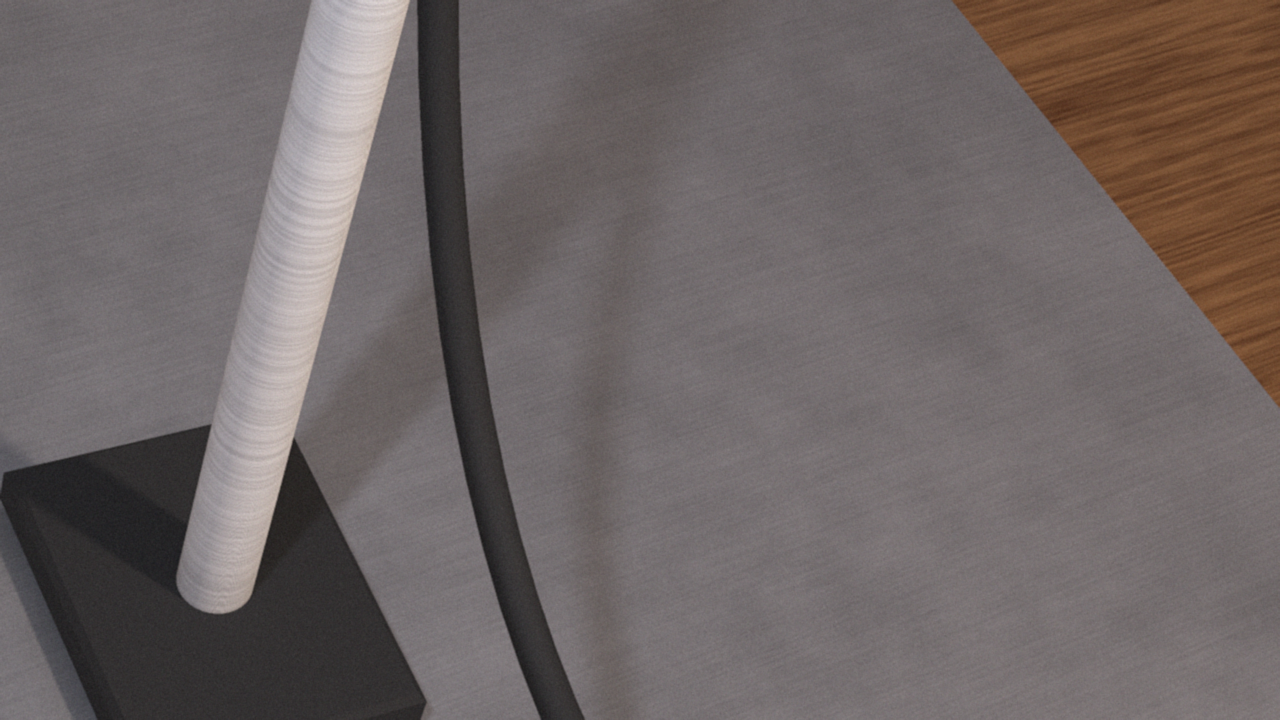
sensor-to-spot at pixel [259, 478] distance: 31.5 in
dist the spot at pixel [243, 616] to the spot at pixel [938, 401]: 9.1 in
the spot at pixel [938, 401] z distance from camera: 38.1 in
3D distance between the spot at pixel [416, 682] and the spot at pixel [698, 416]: 5.5 in
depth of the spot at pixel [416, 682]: 33.3 in
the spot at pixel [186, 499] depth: 33.9 in
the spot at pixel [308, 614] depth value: 33.4 in
